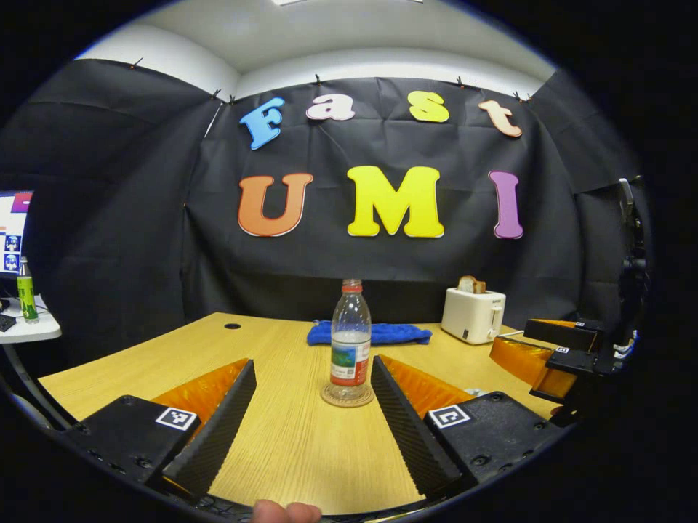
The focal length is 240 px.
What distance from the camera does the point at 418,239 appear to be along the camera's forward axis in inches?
28.90

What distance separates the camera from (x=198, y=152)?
30.27 inches

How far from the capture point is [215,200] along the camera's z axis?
2.486ft

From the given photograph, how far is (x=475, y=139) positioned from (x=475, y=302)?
0.762 metres

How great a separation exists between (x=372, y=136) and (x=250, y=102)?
711 mm

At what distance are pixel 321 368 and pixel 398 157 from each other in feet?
2.636

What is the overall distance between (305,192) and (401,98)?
2.362ft

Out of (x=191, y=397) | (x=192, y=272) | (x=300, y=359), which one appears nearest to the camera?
(x=191, y=397)

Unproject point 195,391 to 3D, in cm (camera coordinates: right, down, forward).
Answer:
(-7.3, 7.4, 7.7)

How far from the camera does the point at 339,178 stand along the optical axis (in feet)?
2.509

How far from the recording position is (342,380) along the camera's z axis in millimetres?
290

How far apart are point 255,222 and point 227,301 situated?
1.126 ft

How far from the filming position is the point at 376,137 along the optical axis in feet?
2.566

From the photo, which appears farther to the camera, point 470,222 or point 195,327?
point 470,222

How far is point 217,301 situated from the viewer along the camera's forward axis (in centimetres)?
73.6

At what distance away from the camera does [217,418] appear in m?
0.061

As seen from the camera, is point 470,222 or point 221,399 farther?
point 470,222

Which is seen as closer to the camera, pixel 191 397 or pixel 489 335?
pixel 191 397

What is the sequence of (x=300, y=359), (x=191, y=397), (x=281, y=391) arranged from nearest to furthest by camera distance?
(x=191, y=397) → (x=281, y=391) → (x=300, y=359)

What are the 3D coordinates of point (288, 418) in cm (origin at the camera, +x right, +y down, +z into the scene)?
(-7.3, 24.3, 23.7)

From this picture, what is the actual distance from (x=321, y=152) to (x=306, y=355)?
78.6 cm

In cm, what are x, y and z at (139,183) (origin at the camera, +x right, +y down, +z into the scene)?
(-70.3, -31.8, 49.5)

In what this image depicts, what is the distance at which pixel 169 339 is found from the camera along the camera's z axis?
1.296 feet
